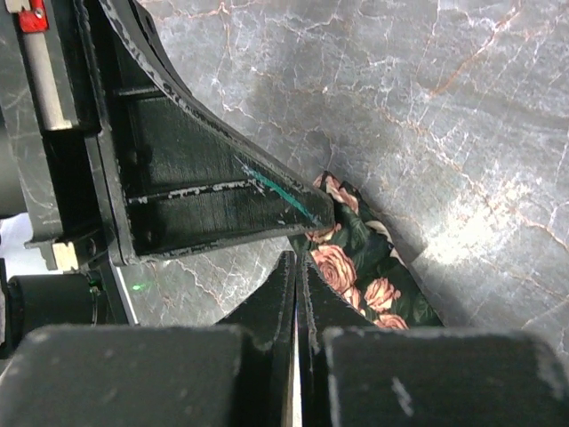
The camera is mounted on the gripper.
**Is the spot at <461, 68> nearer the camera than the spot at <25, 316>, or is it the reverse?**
It looks like the spot at <461, 68> is nearer.

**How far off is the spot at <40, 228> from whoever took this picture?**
The camera is 12.6 cm from the spot at <40, 228>.

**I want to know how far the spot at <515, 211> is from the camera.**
Its depth is about 13.7 cm.

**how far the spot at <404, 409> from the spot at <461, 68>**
My estimate is 15.9 cm.

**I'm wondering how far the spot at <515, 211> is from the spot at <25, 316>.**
Around 32.4 cm, point to point.

